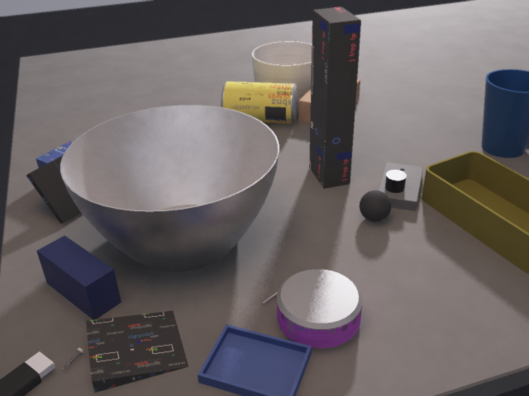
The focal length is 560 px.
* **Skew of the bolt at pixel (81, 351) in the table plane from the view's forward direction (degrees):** 27°
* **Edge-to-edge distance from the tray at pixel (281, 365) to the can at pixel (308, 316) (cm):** 0.3 cm
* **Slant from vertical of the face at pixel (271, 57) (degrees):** 3°
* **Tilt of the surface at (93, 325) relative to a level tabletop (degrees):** 10°
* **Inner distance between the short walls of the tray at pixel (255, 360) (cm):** 8.2 cm
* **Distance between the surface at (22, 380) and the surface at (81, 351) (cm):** 5.8 cm
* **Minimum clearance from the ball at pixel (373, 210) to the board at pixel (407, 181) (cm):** 1.2 cm
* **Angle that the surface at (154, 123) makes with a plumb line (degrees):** 12°
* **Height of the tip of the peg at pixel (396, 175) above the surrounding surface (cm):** 2.0 cm
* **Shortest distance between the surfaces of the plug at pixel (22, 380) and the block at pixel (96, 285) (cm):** 6.3 cm
